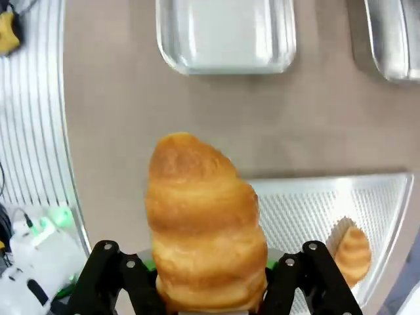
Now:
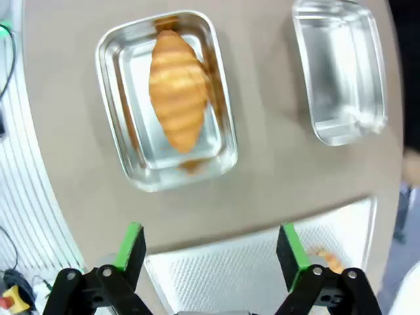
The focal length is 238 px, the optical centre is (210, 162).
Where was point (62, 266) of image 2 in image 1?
[48, 202]
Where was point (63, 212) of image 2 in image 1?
[65, 114]
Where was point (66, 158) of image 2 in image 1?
[87, 48]
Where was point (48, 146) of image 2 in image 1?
[71, 35]
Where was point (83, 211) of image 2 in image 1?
[89, 114]
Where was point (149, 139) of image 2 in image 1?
[189, 36]
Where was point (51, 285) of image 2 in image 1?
[32, 222]
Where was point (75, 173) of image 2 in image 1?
[92, 66]
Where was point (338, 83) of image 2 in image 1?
[390, 36]
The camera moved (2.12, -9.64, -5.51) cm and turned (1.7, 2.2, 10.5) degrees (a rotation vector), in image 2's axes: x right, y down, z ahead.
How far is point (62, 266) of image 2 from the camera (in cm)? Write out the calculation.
Same point in image 1: (48, 202)
Lens distortion: too large to triangulate
Depth by eye ≈ 49.4 cm
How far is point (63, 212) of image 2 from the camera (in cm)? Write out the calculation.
Same point in image 1: (65, 114)
Lens distortion: too large to triangulate
Depth by eye ≈ 31.5 cm
